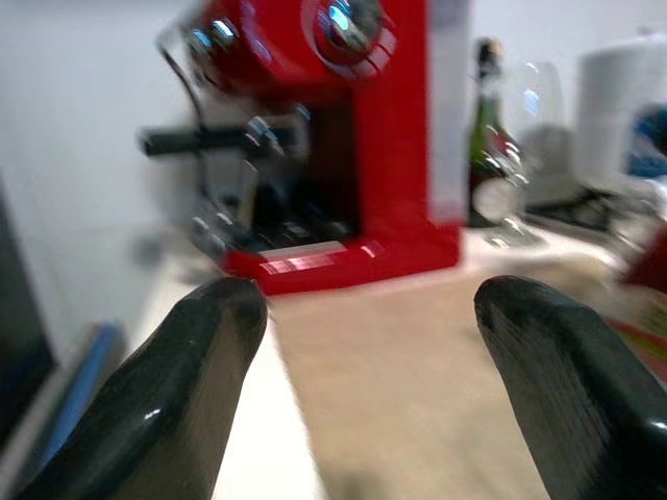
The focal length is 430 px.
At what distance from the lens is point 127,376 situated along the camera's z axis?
0.06 m

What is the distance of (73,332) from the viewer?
0.53 m

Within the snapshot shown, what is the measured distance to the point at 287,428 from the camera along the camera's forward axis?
22.0 cm

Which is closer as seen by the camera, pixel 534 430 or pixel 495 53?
pixel 534 430

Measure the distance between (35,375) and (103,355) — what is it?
0.07 meters

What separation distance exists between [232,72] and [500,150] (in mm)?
315

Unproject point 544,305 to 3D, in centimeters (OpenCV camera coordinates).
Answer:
(3.7, 0.9, 7.5)

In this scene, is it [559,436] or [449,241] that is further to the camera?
[449,241]

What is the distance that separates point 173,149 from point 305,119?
0.13 m

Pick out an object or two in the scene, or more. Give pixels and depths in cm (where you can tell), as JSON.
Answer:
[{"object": "wine glass", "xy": [518, 166]}, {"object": "dark bottle", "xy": [485, 135], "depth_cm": 51.9}]

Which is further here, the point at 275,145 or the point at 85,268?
the point at 85,268

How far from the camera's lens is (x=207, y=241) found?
1.266 feet

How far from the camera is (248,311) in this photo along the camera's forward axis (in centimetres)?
8.9

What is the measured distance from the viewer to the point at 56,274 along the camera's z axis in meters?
0.51

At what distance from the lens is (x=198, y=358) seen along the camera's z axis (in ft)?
0.21

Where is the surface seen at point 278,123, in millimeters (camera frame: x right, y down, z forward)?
(-57, -127, 414)

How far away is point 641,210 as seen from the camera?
0.28 metres

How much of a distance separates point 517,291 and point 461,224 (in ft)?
1.14
